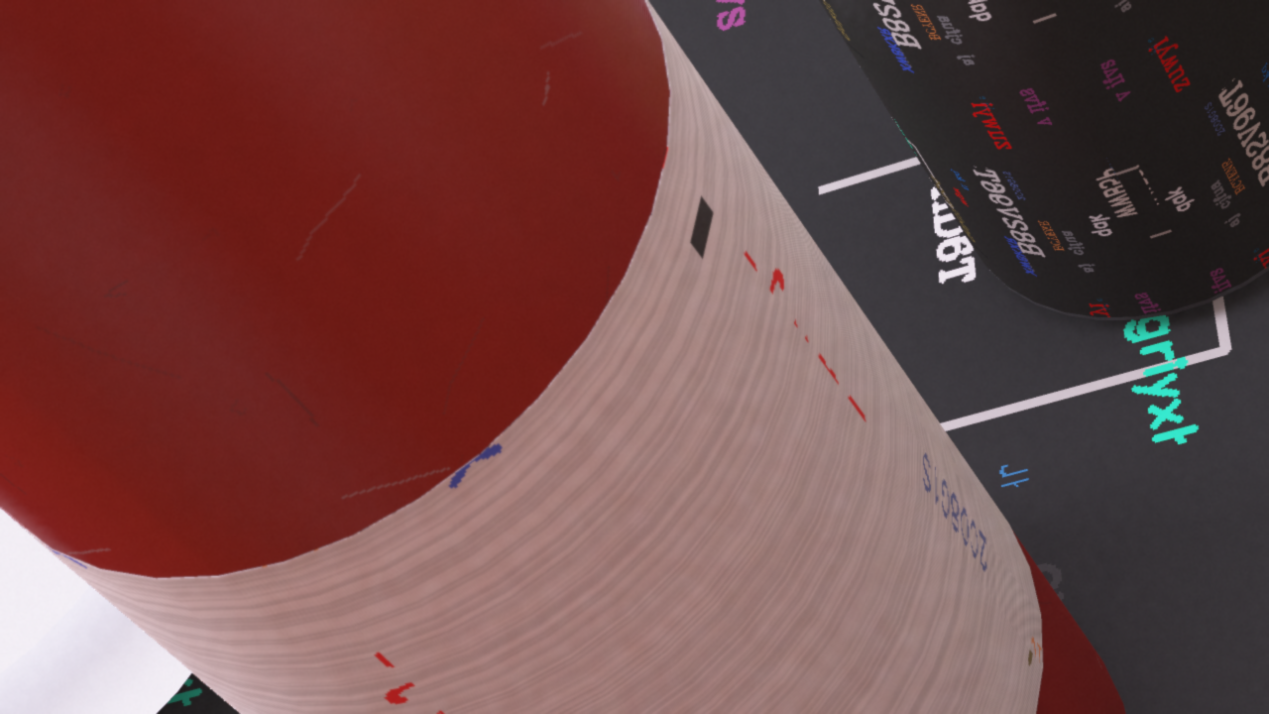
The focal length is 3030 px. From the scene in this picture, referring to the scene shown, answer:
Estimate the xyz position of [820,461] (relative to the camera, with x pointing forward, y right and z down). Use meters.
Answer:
(0.336, 0.021, 0.012)

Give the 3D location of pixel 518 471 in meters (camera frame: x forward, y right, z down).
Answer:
(0.300, -0.012, 0.011)

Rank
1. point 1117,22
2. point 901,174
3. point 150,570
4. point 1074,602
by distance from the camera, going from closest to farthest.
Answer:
point 150,570
point 1117,22
point 1074,602
point 901,174

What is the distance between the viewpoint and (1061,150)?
427 millimetres

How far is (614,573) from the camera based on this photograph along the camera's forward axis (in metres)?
0.32

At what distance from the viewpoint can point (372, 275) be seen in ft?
0.91

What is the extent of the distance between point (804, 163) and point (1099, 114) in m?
0.10

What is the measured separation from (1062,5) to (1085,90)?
0.02 m

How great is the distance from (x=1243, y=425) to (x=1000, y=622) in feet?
0.27

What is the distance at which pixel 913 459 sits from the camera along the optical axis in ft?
1.18

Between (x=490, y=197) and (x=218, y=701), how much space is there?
0.24 meters

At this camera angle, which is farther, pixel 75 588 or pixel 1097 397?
pixel 75 588

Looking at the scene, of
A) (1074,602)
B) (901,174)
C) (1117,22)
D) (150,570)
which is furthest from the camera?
(901,174)

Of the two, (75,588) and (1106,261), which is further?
(75,588)

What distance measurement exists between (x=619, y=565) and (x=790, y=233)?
4.7 cm

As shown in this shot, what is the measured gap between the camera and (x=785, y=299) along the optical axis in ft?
1.08

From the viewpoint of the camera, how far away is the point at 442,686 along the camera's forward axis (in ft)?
1.05

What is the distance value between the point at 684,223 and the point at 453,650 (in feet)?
0.17

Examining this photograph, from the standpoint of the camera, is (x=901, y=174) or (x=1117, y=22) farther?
(x=901, y=174)

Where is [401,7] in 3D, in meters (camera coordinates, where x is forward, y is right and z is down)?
(0.268, -0.021, -0.031)

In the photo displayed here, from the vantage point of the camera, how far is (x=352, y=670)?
31.7cm

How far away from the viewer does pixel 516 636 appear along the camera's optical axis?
0.32 m

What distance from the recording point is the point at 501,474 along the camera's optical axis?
29.9cm
